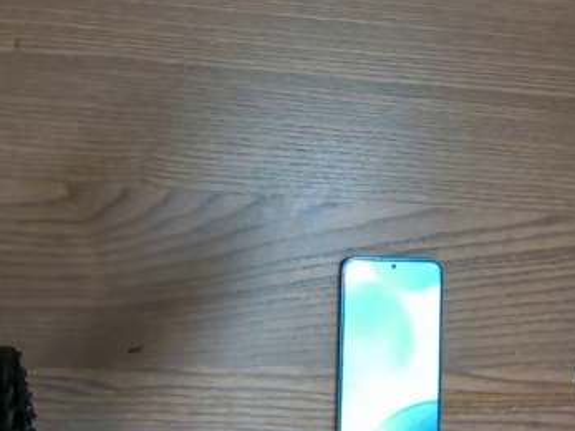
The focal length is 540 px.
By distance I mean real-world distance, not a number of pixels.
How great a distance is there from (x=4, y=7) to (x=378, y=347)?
1.137ft

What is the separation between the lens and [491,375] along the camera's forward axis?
0.407m

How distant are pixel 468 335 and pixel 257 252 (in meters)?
0.169

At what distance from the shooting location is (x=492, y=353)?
40.8 cm

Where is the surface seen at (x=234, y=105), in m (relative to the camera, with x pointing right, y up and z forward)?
(-0.037, 0.078, 0.379)

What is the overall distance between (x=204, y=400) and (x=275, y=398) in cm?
4.9

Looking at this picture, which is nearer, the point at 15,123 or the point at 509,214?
the point at 15,123

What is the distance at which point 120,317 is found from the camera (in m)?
0.365

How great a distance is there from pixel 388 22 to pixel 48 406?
1.174 ft

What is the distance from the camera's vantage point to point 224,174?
0.377 meters

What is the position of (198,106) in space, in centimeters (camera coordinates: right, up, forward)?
(-6.3, 7.6, 37.5)

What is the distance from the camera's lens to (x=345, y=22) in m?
0.392

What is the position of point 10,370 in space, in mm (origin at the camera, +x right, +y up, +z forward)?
(-43, -24, 86)

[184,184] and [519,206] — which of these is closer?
[184,184]

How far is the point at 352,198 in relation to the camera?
392 millimetres

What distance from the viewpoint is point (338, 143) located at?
39.0 centimetres

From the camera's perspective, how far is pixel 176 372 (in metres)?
0.371

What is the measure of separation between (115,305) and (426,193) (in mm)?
235

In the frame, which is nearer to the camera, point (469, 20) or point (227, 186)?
point (227, 186)

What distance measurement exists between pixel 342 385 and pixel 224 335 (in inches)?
3.51

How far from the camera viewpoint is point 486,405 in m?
0.406
